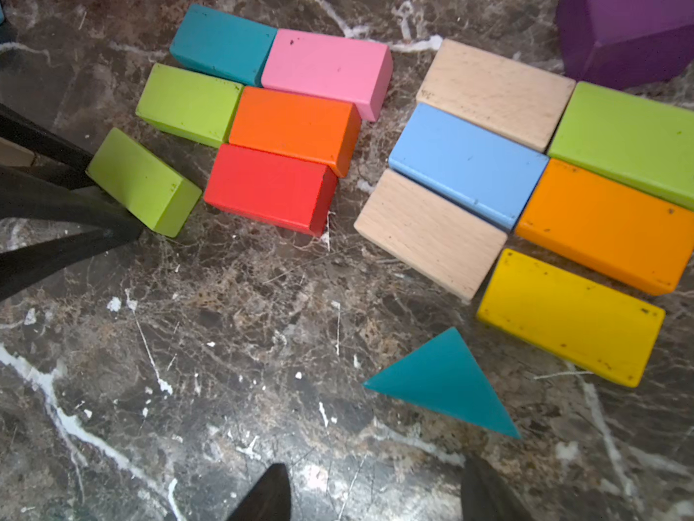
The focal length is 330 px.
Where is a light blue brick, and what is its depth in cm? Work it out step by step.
Pixel: (468, 162)
Edges: (404, 129), (530, 196)
Apparent size = √((530 − 404)² + (196 − 129)²) = 143 px
Actual size ≈ 6.0 cm
Distance = focal length × actual size ÷ apparent size = 330 × 6.0 ÷ 143 = 13.8 cm
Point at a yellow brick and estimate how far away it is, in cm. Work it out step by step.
Pixel: (571, 314)
Edges: (555, 354), (585, 279)
Apparent size = √((585 − 555)² + (354 − 279)²) = 81 px
Actual size ≈ 2.9 cm
Distance = focal length × actual size ÷ apparent size = 330 × 2.9 ÷ 81 = 11.8 cm
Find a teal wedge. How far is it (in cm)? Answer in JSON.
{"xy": [444, 387], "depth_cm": 11.5}
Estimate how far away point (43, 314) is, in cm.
19.8
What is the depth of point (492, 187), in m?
0.134
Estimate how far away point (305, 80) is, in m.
0.159
